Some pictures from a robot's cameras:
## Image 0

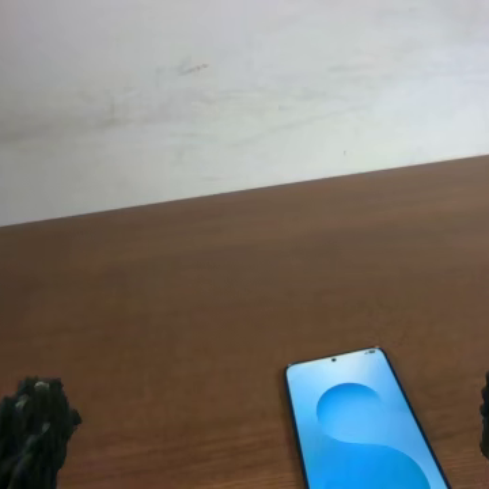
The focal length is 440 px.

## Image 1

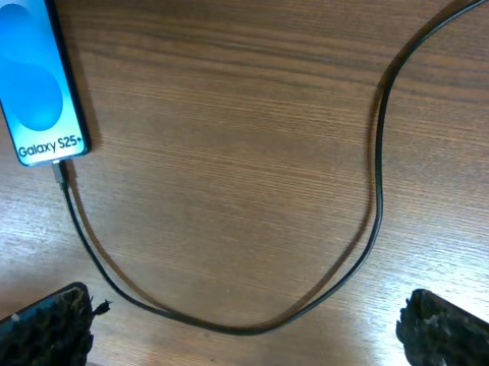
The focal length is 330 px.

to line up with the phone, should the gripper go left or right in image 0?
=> right
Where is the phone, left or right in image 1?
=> left
